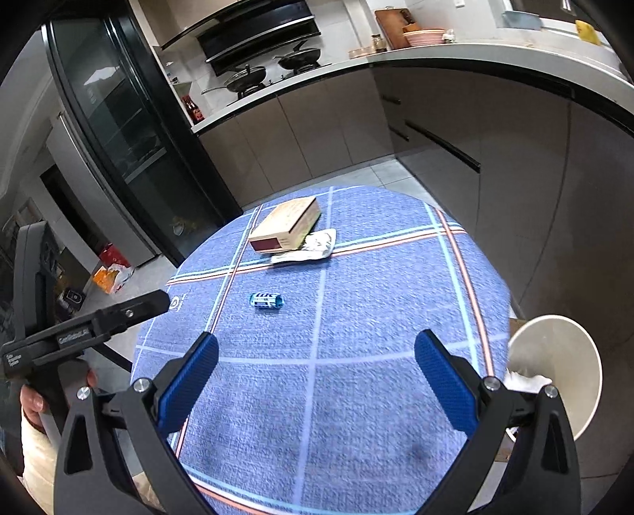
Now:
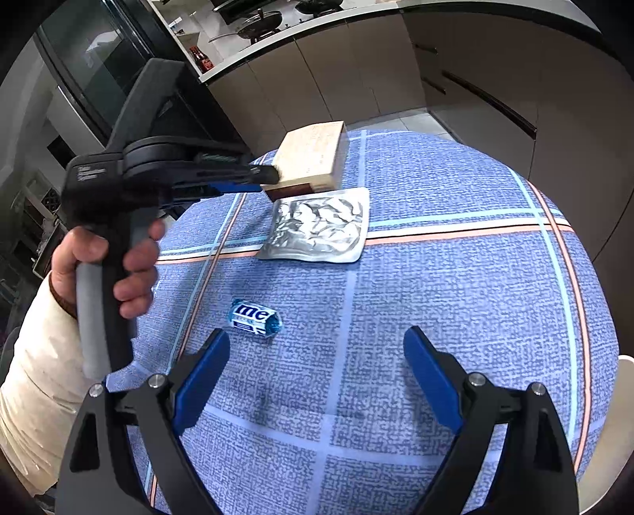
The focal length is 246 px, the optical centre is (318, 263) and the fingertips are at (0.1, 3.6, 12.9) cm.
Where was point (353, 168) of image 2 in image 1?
[323, 214]
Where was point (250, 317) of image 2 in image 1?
[265, 297]
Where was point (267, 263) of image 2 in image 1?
[272, 271]
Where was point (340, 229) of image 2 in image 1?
[317, 247]
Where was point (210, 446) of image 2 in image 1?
[236, 385]
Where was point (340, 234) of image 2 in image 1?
[317, 249]
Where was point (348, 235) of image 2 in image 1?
[322, 249]
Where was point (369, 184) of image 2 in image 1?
[333, 223]
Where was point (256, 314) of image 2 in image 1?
[269, 295]
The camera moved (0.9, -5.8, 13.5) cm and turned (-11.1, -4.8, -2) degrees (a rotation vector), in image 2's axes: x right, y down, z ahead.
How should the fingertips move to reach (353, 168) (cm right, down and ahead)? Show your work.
In image 1: (323, 214)
Lens distortion: small
With the camera's turn undone = (323, 214) rotated by (11.1, 4.8, 2) degrees = (347, 162)
Parallax in x = 347 - 353 = -6 px, too small to triangulate
Depth by eye ≈ 24.8 cm
Right of the camera ≈ 3.8 cm
Down from the camera ≈ -10.1 cm
From the fingertips = (right, down, depth) - fingertips = (3.8, -10.1, 24.8) - (0.1, 3.6, 12.9) = (3.7, -13.7, 11.9) cm
Between the fingers? no
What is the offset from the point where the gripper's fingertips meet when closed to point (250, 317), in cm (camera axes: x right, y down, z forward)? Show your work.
In image 1: (265, 297)
Lens distortion: small
With the camera's turn undone = (265, 297) rotated by (11.1, 4.8, 2) degrees = (286, 247)
Parallax in y = 247 - 317 = -70 px
Pixels from centre = 247 - 263 = -16 px
Depth = (focal length × move down - pixels from centre × move ahead) / parallax = (246 × (-5.8) - (-16) × 13.5) / (-70) = (-1426.8 - (-216)) / (-70) = -1210.8 / (-70) = 17.3 cm
Right of the camera ≈ -5.0 cm
Down from the camera ≈ 4.0 cm
From the fingertips = (right, down, depth) - fingertips = (-5.0, 4.0, 17.3) - (0.1, 3.6, 12.9) = (-5.1, 0.4, 4.4) cm
Between the fingers? no
